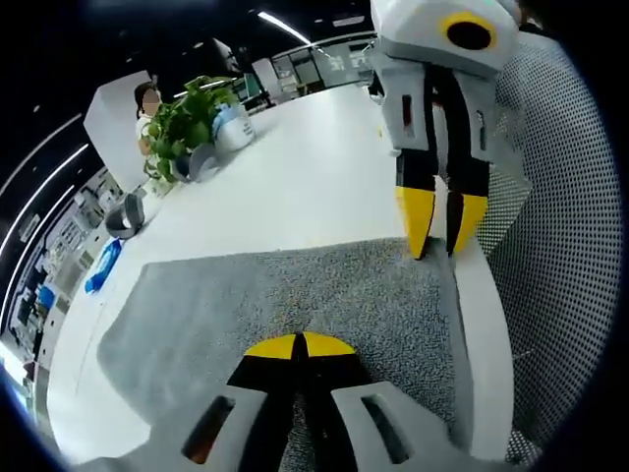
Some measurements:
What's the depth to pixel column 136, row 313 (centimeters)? 19.9 centimeters.
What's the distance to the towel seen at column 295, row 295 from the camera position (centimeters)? 13.8 centimeters.
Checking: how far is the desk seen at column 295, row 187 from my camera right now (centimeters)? 27.0 centimeters.
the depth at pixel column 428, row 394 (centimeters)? 7.2 centimeters.
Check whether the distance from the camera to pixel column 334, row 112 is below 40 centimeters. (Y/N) N.
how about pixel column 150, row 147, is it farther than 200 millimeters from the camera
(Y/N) Y.
